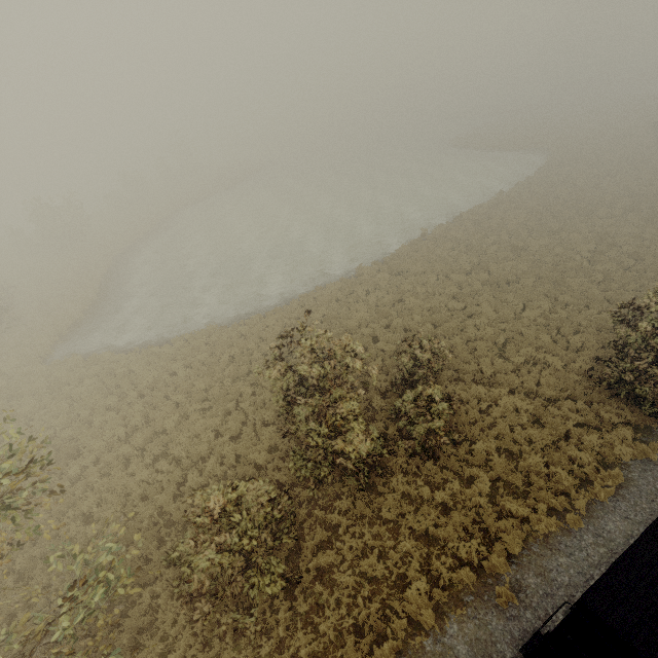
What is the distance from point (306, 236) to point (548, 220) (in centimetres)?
1963

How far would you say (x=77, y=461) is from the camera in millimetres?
13789

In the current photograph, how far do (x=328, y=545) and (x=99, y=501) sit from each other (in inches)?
346

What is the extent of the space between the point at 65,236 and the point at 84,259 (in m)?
7.59

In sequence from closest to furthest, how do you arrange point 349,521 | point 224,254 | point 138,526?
point 349,521, point 138,526, point 224,254

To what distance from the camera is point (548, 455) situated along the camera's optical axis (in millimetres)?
10469

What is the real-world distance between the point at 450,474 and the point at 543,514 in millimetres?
2627

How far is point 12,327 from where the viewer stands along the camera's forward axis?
77.7 feet

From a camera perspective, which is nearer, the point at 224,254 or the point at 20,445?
the point at 20,445

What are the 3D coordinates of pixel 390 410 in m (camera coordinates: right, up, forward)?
(2.36, -3.15, 12.68)

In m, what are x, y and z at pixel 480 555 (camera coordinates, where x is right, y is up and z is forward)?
(4.08, -6.09, 8.84)

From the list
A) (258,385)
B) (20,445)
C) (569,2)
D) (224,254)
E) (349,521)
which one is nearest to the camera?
(20,445)

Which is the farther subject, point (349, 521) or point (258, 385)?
point (258, 385)

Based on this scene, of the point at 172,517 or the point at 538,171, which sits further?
the point at 538,171

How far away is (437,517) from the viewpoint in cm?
1011

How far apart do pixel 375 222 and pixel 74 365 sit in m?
26.1

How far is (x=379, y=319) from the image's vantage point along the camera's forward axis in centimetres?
1819

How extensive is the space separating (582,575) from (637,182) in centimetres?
3232

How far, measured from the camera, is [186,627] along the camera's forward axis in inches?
339

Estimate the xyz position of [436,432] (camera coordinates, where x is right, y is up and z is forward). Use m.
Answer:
(3.68, -3.54, 11.27)
